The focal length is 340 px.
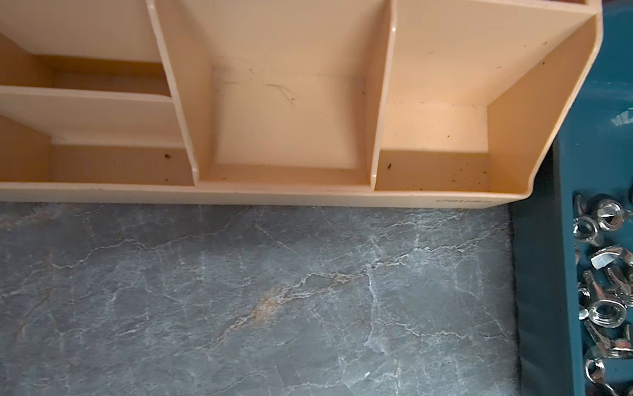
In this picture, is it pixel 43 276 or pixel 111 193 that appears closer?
pixel 111 193

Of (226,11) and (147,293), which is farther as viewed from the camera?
(147,293)

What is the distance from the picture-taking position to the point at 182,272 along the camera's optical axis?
0.672ft

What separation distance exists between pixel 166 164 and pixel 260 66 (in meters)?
0.070

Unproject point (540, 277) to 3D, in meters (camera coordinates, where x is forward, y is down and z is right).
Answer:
(0.162, 0.039, 0.119)

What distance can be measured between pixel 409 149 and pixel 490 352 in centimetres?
13.1

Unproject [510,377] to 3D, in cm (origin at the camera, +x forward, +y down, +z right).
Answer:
(19.0, 10.6, 12.3)

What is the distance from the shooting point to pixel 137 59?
18.6 cm

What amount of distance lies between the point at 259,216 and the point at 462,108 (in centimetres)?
14.1

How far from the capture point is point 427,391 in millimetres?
191

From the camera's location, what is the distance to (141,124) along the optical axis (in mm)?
176

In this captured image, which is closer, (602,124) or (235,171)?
(235,171)

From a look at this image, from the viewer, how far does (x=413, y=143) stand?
20.7 centimetres

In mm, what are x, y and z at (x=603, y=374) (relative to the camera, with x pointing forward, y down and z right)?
(186, 107, 186)

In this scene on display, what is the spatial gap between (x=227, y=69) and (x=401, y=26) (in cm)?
9.0

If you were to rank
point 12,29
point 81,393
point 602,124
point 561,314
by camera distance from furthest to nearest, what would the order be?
point 602,124 > point 81,393 > point 12,29 > point 561,314

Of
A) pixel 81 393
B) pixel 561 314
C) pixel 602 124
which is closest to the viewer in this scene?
pixel 561 314

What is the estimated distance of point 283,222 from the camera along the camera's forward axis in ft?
0.686

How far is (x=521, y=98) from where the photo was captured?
17.2 centimetres

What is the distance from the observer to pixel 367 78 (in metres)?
0.173

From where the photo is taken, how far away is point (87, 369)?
19.7cm

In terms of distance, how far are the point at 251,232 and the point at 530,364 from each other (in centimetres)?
17.9

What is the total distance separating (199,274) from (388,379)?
12.5 centimetres
